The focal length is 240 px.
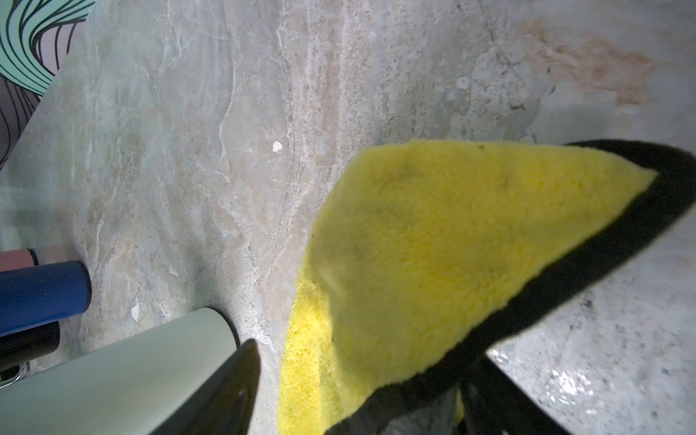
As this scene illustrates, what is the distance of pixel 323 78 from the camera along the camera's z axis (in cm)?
15.4

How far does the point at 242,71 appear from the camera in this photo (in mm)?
181

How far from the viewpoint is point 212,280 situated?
0.205 meters

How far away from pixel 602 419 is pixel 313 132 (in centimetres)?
19.7

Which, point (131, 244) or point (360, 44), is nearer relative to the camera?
point (360, 44)

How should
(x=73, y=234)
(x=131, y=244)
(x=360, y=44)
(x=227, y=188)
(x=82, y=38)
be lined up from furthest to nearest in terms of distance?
(x=73, y=234)
(x=82, y=38)
(x=131, y=244)
(x=227, y=188)
(x=360, y=44)

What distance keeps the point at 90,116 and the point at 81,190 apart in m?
0.085

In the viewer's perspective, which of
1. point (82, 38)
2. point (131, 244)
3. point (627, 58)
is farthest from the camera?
point (82, 38)

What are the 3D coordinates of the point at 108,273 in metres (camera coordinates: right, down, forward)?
(-0.282, 0.063, 0.279)

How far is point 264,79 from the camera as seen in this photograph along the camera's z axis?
0.173 metres

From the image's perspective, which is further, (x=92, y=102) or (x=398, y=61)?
(x=92, y=102)

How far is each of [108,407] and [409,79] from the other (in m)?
0.230

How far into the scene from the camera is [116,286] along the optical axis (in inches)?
10.75

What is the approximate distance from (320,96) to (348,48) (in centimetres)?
3.0

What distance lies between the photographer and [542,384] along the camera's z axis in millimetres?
114

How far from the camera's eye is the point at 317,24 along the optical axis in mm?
154

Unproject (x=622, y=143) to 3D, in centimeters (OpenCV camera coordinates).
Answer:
(10.7, -2.7, 9.7)

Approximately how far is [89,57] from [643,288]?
0.495m

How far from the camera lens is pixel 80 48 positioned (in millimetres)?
284

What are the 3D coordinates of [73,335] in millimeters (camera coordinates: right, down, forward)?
(-373, 149, 323)

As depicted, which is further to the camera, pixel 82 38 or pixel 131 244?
pixel 82 38

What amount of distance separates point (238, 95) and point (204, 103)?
3.9 centimetres

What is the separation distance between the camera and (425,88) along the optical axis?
0.427 ft
